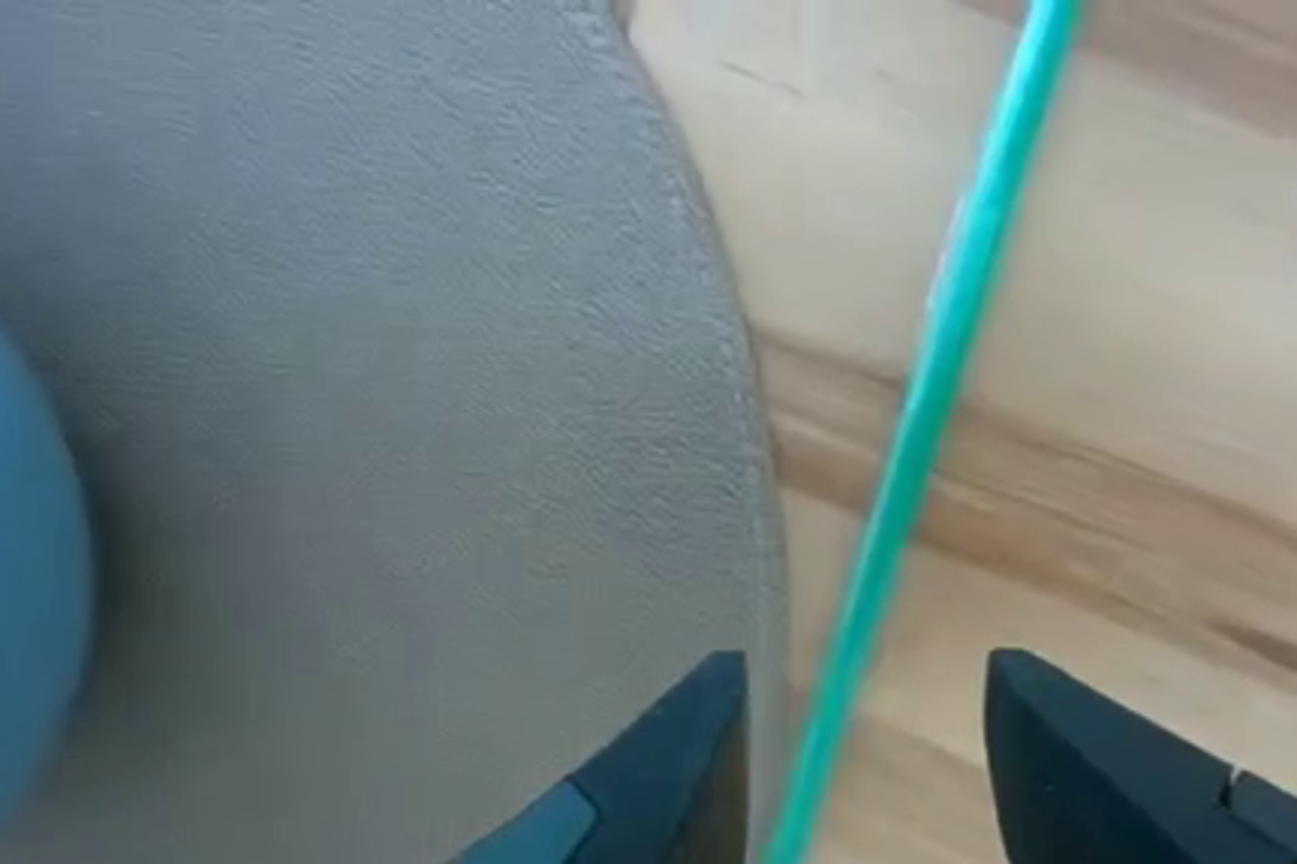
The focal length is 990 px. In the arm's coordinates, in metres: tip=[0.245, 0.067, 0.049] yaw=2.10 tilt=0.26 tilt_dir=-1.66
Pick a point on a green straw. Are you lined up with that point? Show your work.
Green straw: at (928, 392)
Spot straight below the gripper: (934, 574)
Error right in the image ≈ -0.002 m
Error up in the image ≈ 0.030 m
Image right, in the arm's axes = (cos(yaw), sin(yaw)) = (cos(2.10), sin(2.10)) = (-0.505, 0.863)
Image up, in the arm's axes = (-sin(yaw), cos(yaw)) = (-0.863, -0.505)
Move = error right × image right + error up × image up = -0.002 × (-0.505, 0.863) + 0.030 × (-0.863, -0.505) = (-0.025, -0.017) m
Goal = tip + move = (0.245, 0.067) + (-0.025, -0.017) = (0.220, 0.050) m
Length of the move = √((-0.025)² + (-0.017)²) = 0.030 m
Lined up (within 0.02 m)? 0.030 ≥ 0.02, so no
